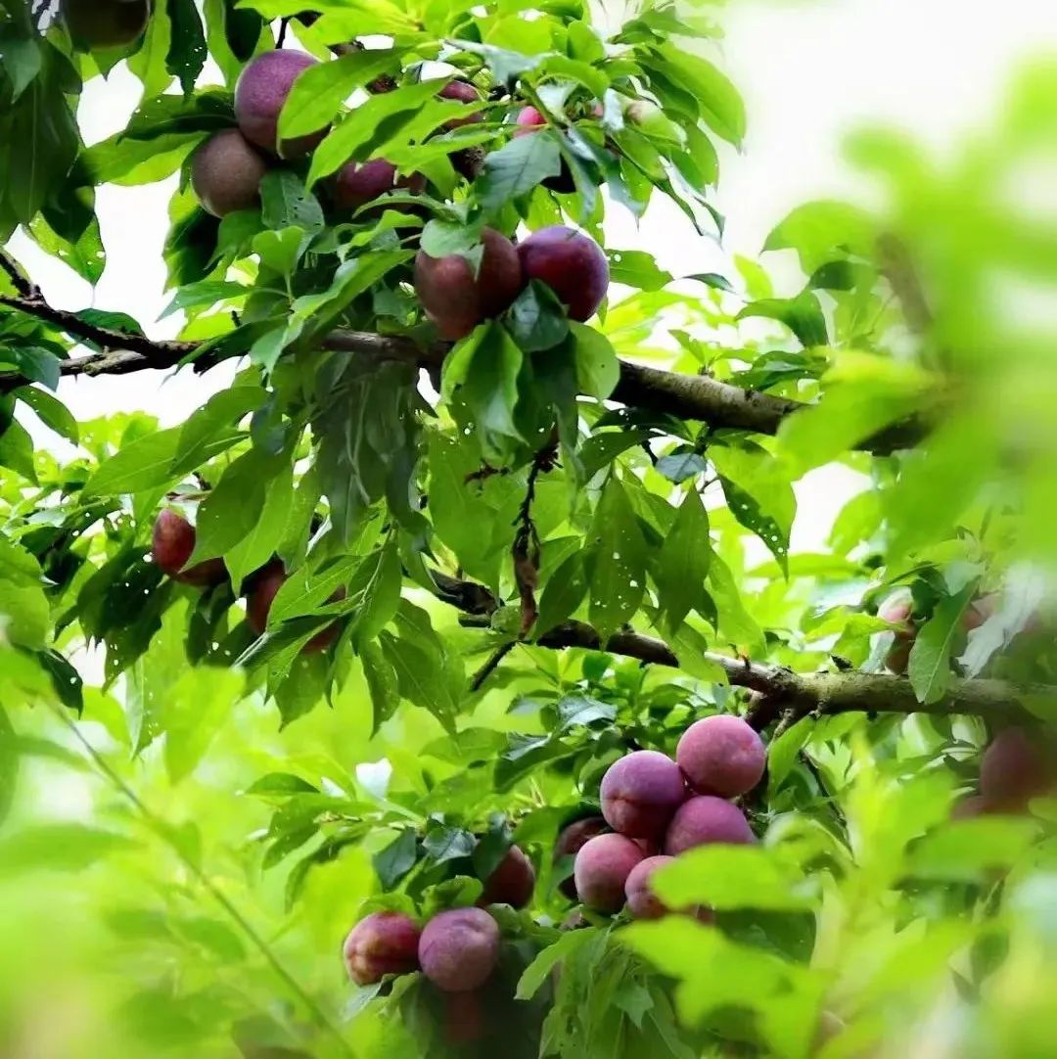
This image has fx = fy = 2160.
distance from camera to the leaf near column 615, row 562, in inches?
42.8 in.

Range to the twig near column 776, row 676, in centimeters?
121.0 cm.

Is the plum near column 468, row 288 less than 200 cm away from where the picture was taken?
Yes.

